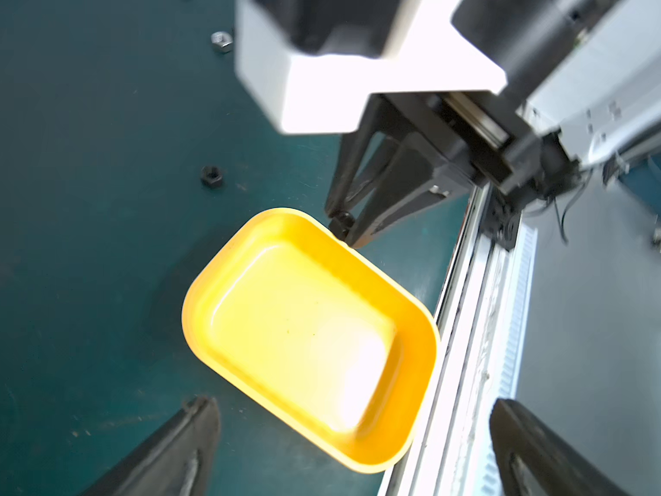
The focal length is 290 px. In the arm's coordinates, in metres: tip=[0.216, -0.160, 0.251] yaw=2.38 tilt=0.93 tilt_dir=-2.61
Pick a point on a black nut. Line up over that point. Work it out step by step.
Black nut: at (210, 171)
Spot straight below the gripper: (276, 396)
Gap right in the image ≈ -0.103 m
Gap up in the image ≈ 0.231 m
Image right, in the arm's axes = (cos(yaw), sin(yaw)) = (cos(2.38), sin(2.38)) = (-0.724, 0.690)
Image up, in the arm's axes = (-sin(yaw), cos(yaw)) = (-0.690, -0.724)
Move = gap right * image right + gap up * image up = -0.103 * (-0.724, 0.690) + 0.231 * (-0.690, -0.724) = (-0.085, -0.238) m
Goal = tip + move = (0.216, -0.160) + (-0.085, -0.238) = (0.131, -0.398) m
Length of the move = sqrt((-0.085)^2 + (-0.238)^2) = 0.253 m
Lined up already (within 0.02 m)? 0.253 >= 0.02, so no
